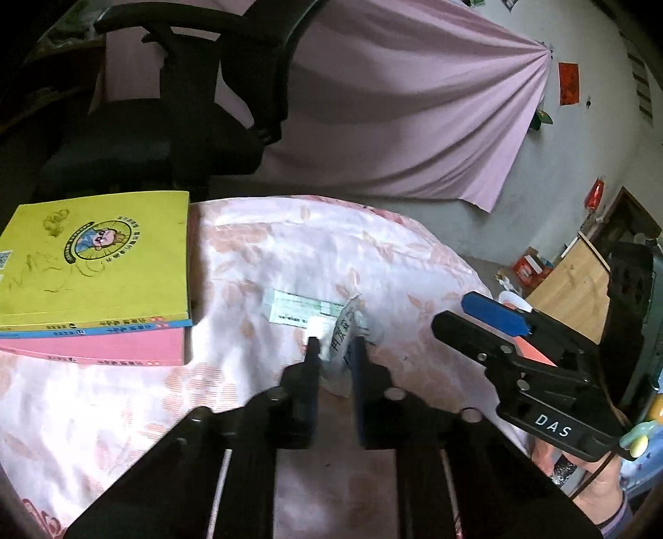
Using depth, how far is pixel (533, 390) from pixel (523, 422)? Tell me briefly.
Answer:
Approximately 0.6 in.
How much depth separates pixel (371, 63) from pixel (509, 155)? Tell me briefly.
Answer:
13.7 in behind.
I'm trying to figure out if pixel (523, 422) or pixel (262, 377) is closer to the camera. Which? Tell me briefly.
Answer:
Looks like pixel (523, 422).
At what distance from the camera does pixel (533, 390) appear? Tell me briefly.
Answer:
The camera is 3.1 in from pixel (533, 390).
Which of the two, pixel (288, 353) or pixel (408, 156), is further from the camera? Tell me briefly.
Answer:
I'd go with pixel (408, 156).
